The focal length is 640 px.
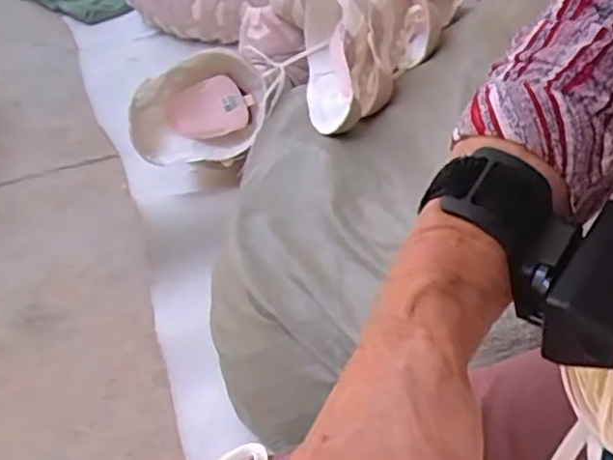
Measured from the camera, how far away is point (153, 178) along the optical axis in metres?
1.147

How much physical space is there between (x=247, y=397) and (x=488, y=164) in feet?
1.539

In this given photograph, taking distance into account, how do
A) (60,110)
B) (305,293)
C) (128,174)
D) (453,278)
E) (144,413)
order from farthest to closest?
(60,110)
(128,174)
(144,413)
(305,293)
(453,278)

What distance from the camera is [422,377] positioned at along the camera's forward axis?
20.0cm

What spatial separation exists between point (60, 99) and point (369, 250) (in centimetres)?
104.8

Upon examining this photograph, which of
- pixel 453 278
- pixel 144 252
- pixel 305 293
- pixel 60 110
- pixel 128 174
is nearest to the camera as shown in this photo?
pixel 453 278

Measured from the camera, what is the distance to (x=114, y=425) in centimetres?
78.6

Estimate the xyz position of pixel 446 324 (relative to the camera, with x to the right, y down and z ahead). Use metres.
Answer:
(0.048, 0.032, 0.214)

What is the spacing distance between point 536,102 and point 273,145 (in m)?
0.557

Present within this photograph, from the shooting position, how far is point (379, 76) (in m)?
0.800

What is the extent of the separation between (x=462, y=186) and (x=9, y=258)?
0.965 meters

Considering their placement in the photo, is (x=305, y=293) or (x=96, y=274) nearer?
(x=305, y=293)

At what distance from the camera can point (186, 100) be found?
0.936 m

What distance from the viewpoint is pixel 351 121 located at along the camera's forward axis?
0.812 meters

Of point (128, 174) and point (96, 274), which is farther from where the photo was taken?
point (128, 174)

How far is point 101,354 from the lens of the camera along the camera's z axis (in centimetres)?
86.7

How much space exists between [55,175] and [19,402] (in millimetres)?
503

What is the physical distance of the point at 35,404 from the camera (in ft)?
2.705

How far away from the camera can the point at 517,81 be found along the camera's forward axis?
269 millimetres

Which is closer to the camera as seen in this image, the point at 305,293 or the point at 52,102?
the point at 305,293

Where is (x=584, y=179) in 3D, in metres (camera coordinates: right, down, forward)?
(0.116, -0.021, 0.260)

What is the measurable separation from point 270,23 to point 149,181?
0.352 metres

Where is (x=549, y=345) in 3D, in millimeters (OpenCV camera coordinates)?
(94, 45, 243)
